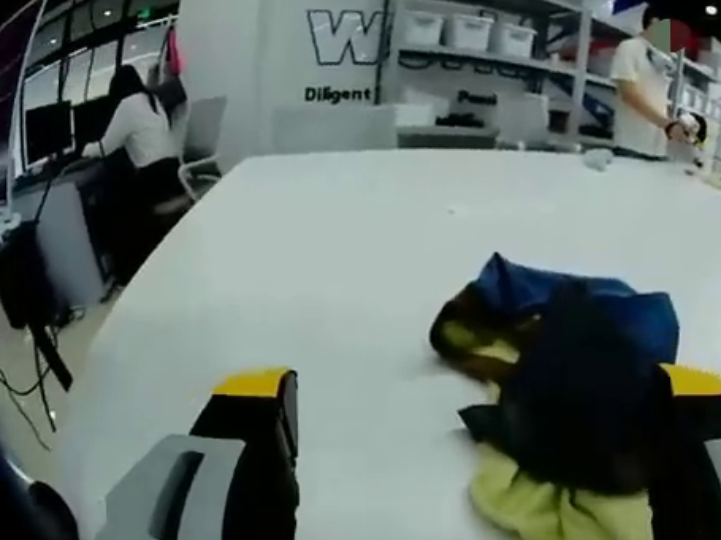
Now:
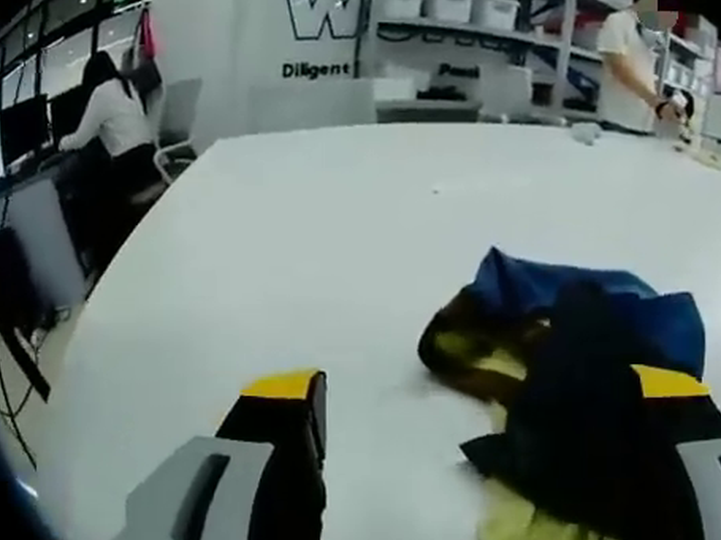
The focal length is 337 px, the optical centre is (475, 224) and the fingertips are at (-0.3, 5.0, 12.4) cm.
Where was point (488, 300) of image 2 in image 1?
[490, 297]
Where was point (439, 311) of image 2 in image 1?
[448, 303]
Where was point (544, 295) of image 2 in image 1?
[538, 294]
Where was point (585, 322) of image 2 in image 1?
[572, 316]
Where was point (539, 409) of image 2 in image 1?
[529, 387]
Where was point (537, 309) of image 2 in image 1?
[531, 306]
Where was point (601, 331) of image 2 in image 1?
[584, 319]
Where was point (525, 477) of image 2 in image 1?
[515, 443]
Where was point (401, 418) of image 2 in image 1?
[408, 393]
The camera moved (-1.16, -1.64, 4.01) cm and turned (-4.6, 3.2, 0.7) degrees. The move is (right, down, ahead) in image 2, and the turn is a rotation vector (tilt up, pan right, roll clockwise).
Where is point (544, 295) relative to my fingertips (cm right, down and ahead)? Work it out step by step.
Match in image 1: (538, 294)
Lens distortion: small
Corrected for the turn = (538, 294) rotated by (4.6, -3.2, -0.7) degrees = (519, 265)
Parallax in y = 265 - 295 = -30 px
Pixels from centre = 265 - 224 = 41 px
Depth = (focal length * move down - pixels from centre * move ahead) / parallax = (337 * (-1.64) - 41 * 4.01) / (-30) = (-552.68 - 164.41) / (-30) = -717.09 / (-30) = 23.9 cm
Right of the camera ~ 5.1 cm
Down from the camera ~ 5.2 cm
From the fingertips = (right, down, depth) - fingertips = (5.1, 5.2, 23.9) - (-0.3, 5.0, 12.4) = (5.4, 0.2, 11.5) cm
Between the fingers? no
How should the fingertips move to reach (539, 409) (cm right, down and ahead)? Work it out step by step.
Match in image 1: (529, 387)
Lens distortion: too large to triangulate
Depth ~ 15.6 cm
Right of the camera ~ 3.4 cm
Down from the camera ~ 9.7 cm
From the fingertips = (right, down, depth) - fingertips = (3.4, 9.7, 15.6) - (-0.3, 5.0, 12.4) = (3.7, 4.7, 3.2) cm
Between the fingers? no
